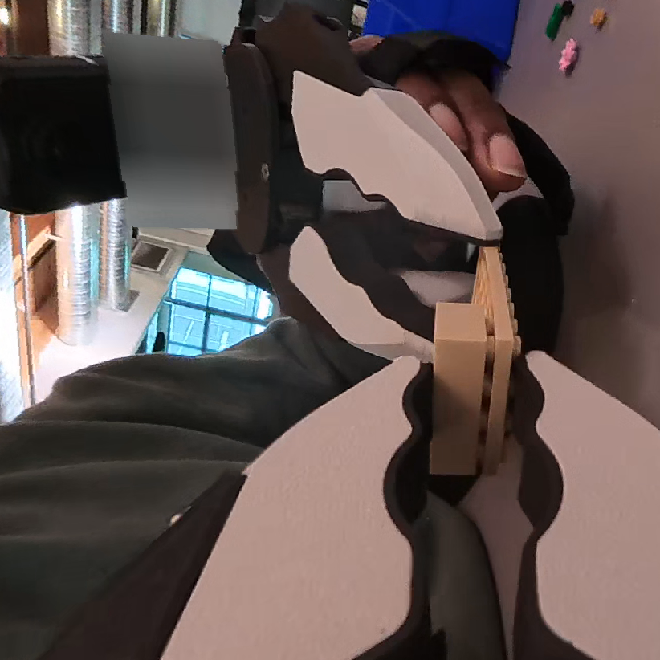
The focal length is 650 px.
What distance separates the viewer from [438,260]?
0.255m

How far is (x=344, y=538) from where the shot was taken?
3.25 inches

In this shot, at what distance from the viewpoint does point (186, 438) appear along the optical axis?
0.430 m

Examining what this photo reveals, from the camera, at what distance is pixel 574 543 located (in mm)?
75

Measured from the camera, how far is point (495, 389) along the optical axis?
0.393 ft

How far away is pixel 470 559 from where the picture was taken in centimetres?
27.8

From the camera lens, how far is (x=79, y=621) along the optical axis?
77 mm

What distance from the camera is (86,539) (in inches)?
12.90
